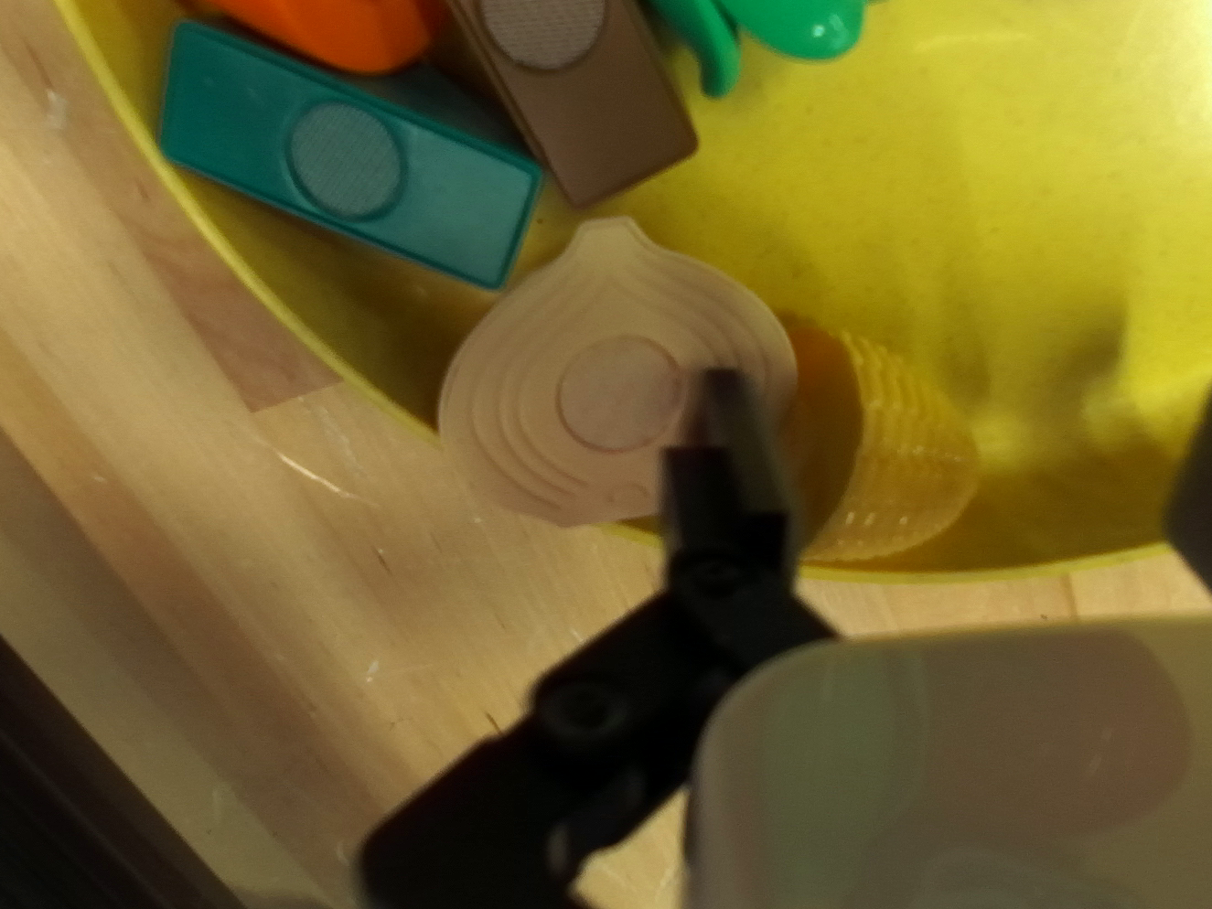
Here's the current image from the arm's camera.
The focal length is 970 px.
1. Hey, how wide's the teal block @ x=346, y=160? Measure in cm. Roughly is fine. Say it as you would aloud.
Two centimetres
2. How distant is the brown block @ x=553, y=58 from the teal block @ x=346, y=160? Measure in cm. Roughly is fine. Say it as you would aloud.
Three centimetres
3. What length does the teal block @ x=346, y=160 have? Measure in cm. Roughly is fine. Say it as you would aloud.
Five centimetres
